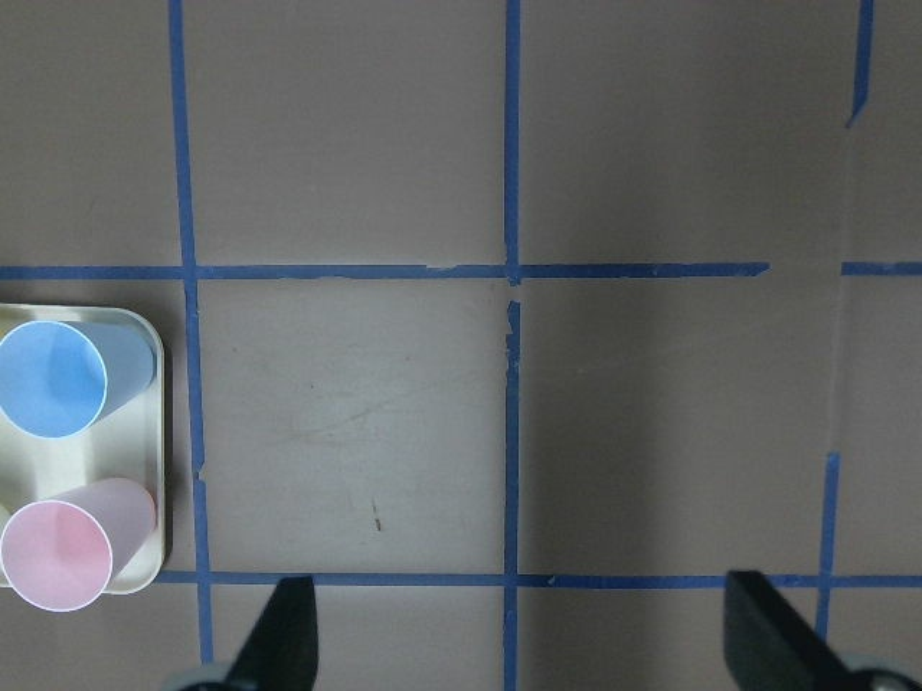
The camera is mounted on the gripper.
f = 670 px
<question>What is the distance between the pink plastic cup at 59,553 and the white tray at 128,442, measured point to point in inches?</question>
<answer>3.5</answer>
